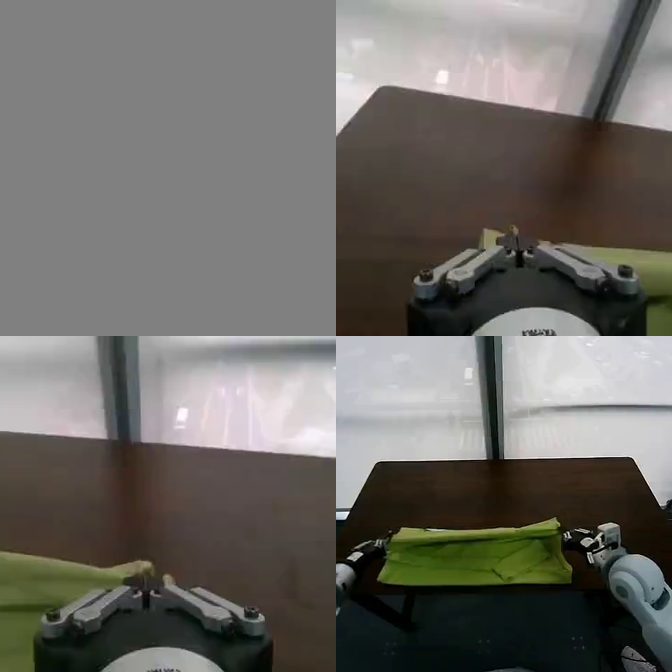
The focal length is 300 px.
How distant is pixel (112, 539) from pixel (303, 599)? [cm] A rough figure will do.

22 centimeters

Is the camera closer to pixel (105, 371) than to pixel (327, 509)?

No

Tell me the distance between the camera and pixel (33, 525). [cm] A rough figure will do.

40 centimeters

